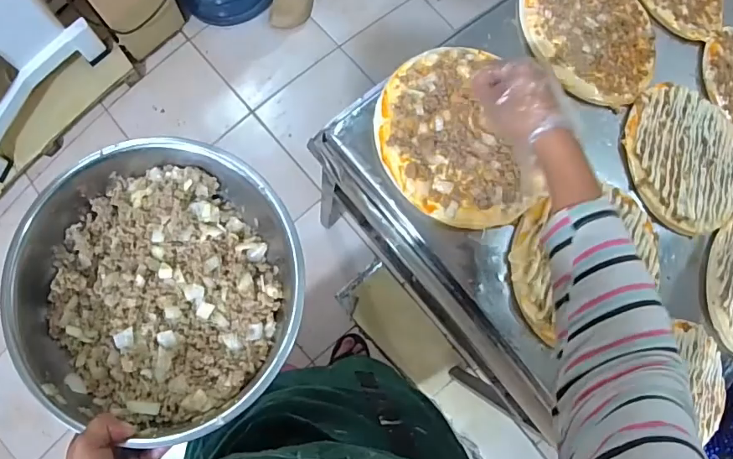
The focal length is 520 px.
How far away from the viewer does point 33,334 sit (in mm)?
377

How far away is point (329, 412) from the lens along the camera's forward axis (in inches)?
18.82

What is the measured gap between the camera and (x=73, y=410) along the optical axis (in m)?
0.34

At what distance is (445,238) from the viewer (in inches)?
27.28

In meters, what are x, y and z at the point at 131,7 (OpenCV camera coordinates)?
(-0.513, -0.504, 0.981)

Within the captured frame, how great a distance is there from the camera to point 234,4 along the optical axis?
1.26 m

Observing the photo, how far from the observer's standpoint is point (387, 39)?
1325 mm

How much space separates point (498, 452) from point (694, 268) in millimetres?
866

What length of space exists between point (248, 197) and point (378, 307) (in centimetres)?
84.9

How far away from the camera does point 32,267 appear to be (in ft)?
1.28

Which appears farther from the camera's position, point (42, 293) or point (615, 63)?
point (615, 63)

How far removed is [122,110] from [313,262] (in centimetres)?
66.0

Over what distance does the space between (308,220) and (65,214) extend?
0.83 m

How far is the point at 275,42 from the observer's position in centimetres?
130.7

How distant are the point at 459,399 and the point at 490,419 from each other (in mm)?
101

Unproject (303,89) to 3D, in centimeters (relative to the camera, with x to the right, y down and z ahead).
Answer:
(-16.1, -36.4, 129.8)

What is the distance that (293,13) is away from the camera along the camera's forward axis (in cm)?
128.2

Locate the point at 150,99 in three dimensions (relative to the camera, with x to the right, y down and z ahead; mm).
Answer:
(-573, -360, 1265)

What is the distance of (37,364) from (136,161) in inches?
8.14
